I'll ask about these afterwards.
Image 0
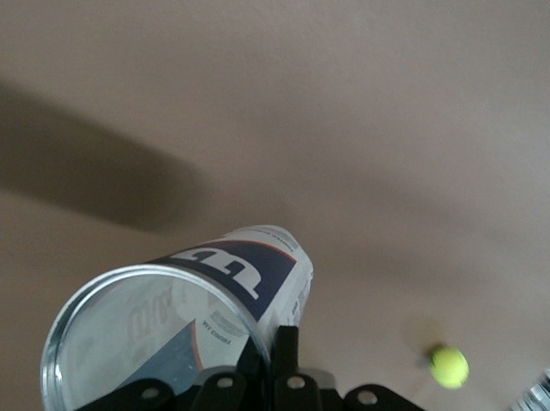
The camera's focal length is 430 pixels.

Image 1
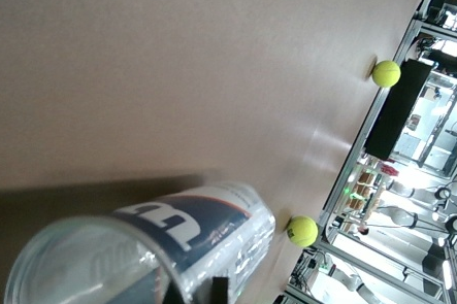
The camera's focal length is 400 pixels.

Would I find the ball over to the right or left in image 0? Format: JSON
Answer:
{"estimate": "right"}
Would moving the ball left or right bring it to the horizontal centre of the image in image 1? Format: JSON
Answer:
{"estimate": "left"}
